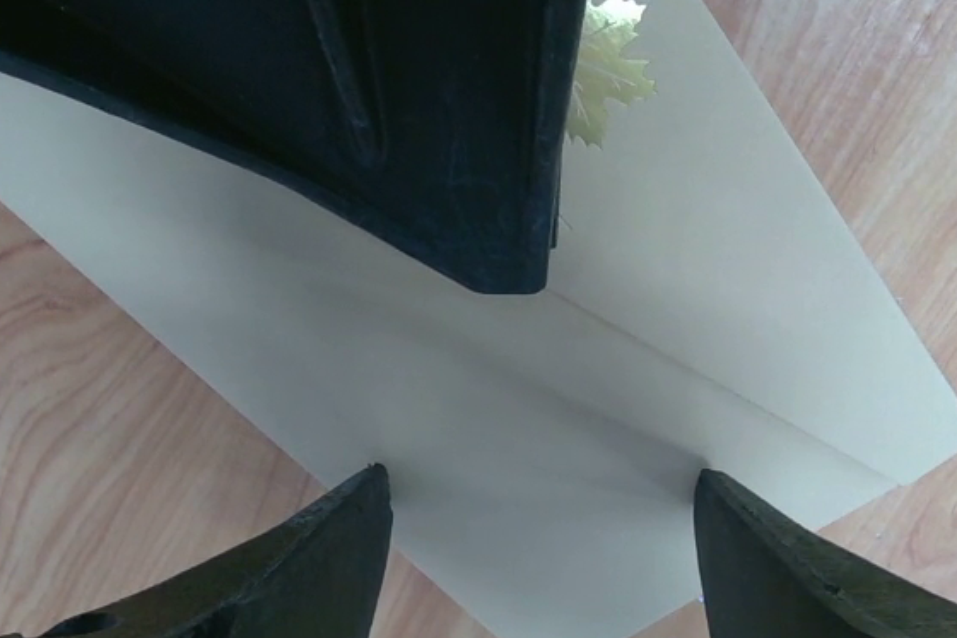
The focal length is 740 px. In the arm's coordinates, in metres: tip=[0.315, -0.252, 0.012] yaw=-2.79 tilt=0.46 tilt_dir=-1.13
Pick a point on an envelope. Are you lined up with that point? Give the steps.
Envelope: at (713, 348)
Where the gripper would land: (541, 479)
Offset right in the picture ≈ 0.032 m
Offset up in the picture ≈ 0.029 m
Picture right, in the arm's axes = (cos(yaw), sin(yaw)) = (cos(-2.79), sin(-2.79)) = (-0.939, -0.344)
Picture up, in the arm's axes = (-sin(yaw), cos(yaw)) = (0.344, -0.939)
Move = offset right * picture right + offset up * picture up = 0.032 * (-0.939, -0.344) + 0.029 * (0.344, -0.939) = (-0.020, -0.038) m
Goal = tip + move = (0.315, -0.252) + (-0.020, -0.038) = (0.295, -0.290) m
Length of the move = sqrt((-0.020)^2 + (-0.038)^2) = 0.043 m
Lined up (within 0.02 m)? 0.043 >= 0.02, so no
